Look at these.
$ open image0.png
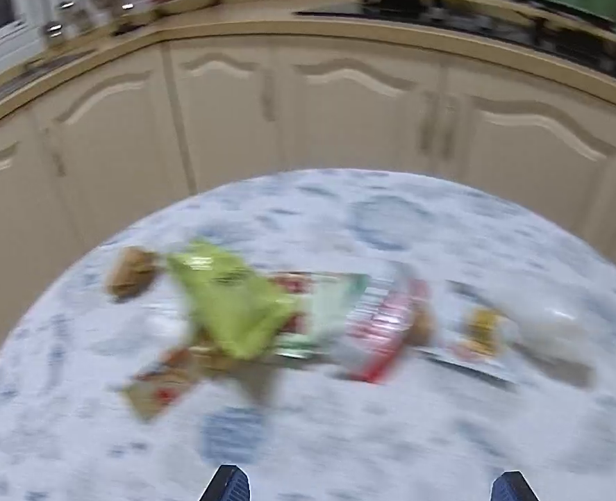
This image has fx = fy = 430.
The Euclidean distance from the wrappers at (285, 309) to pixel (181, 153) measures 121.8 cm.
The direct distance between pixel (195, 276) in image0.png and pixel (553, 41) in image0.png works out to 93.6 cm.
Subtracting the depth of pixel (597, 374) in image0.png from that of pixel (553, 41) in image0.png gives 53.1 cm.
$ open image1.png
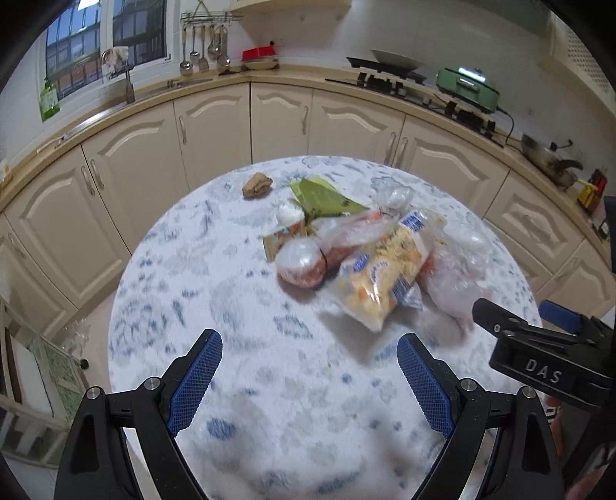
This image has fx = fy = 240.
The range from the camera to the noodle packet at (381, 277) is 19.6 cm.
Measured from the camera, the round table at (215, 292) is 24.4 cm away.
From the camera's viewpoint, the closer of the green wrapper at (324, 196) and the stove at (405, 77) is the green wrapper.
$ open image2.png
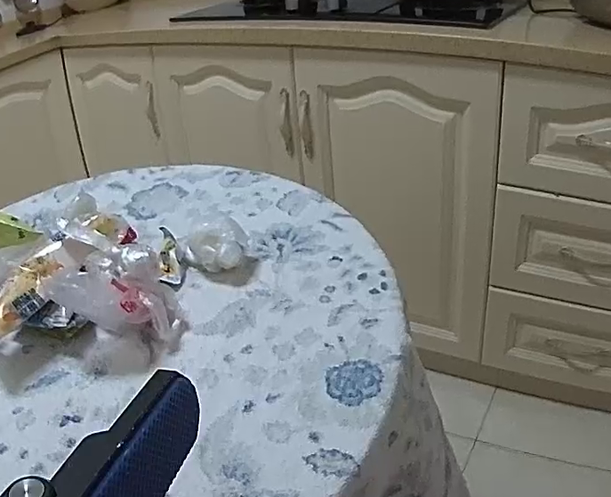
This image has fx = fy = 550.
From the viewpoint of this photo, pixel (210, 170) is 64.7 cm away.
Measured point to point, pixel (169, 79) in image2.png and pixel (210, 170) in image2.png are 66.6 cm apart.
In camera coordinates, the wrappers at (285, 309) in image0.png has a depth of 25.4 cm.
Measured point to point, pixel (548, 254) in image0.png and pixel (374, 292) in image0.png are 18.7 cm apart.
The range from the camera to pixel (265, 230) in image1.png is 30.7 cm.
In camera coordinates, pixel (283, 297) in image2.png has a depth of 43.1 cm.
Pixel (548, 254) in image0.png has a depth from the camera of 34.4 cm.
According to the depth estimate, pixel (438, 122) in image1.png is 60.8 cm from the camera.
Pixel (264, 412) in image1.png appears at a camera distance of 17.6 cm.
